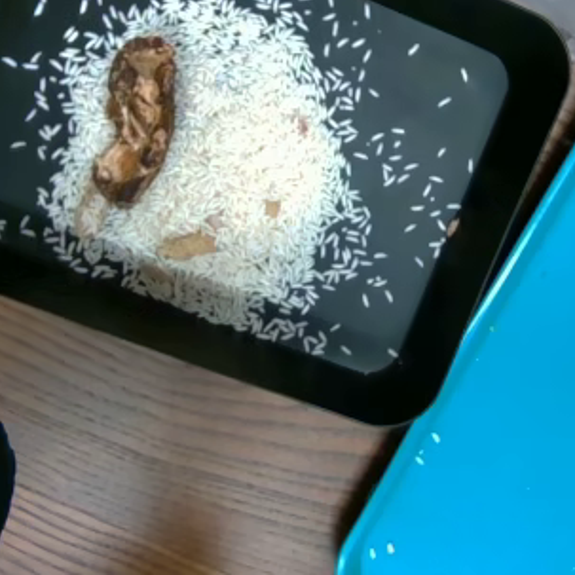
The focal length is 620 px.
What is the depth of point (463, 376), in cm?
30.7
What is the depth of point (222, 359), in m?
0.27
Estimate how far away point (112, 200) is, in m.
0.27
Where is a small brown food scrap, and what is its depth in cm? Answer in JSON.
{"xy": [141, 93], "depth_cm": 25.5}
